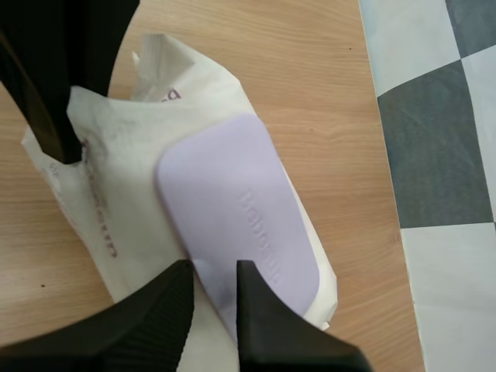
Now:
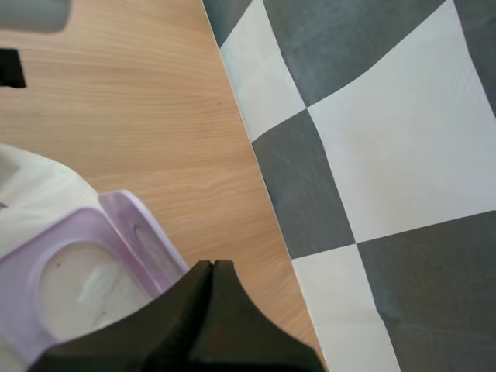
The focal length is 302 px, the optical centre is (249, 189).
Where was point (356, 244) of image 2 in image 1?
[493, 223]
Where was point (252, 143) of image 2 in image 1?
[378, 98]
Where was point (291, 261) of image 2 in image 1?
[401, 230]
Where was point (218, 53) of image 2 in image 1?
out of view
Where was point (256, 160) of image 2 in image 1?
[380, 117]
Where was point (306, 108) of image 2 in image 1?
[460, 58]
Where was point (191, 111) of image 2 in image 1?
[322, 52]
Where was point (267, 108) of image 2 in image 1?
[406, 58]
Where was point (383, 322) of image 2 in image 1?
out of view
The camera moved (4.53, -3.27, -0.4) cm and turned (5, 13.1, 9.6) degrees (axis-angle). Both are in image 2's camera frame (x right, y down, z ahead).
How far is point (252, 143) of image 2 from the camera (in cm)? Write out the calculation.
Same point in image 1: (378, 98)
Lens distortion: small
Without the rotation = (378, 98) rotated by (-5, -13.1, -9.6) degrees = (288, 118)
Shift in x = 288 − 252 = 36 px
Pixels from centre = 288 − 249 = 39 px
Depth = (focal length × move right − pixels from centre × move ahead) / shift = (302 × 4.53 − 39 × (-0.4)) / 36 = (1368.06 − (-15.6)) / 36 = 1383.66 / 36 = 38.4 cm
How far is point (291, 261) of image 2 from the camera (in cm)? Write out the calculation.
Same point in image 1: (401, 230)
Lens distortion: small
Without the rotation = (401, 230) rotated by (-5, -13.1, -9.6) degrees = (330, 234)
Shift in x = 330 − 291 = 39 px
Pixels from centre = 330 − 249 = 81 px
Depth = (focal length × move right − pixels from centre × move ahead) / shift = (302 × 4.53 − 81 × (-0.4)) / 39 = (1368.06 − (-32.4)) / 39 = 1400.46 / 39 = 35.9 cm
